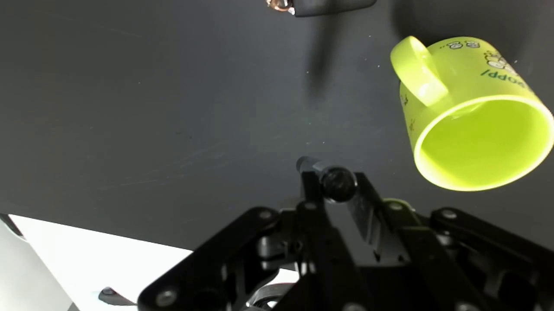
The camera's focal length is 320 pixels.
further back: the surface at [444, 65] or the marker at [339, 184] - the surface at [444, 65]
depth to the surface at [159, 139] - 39.9 cm
further back: the surface at [526, 42] or the surface at [313, 211] - the surface at [526, 42]
camera-nearest of the surface at [210, 211] and the surface at [294, 141] - the surface at [294, 141]
depth at the surface at [275, 196] - 44.1 cm
Euclidean distance the surface at [275, 196] to the marker at [339, 184] - 29.0 cm
the surface at [210, 211] / the surface at [526, 42] distance - 42.1 cm
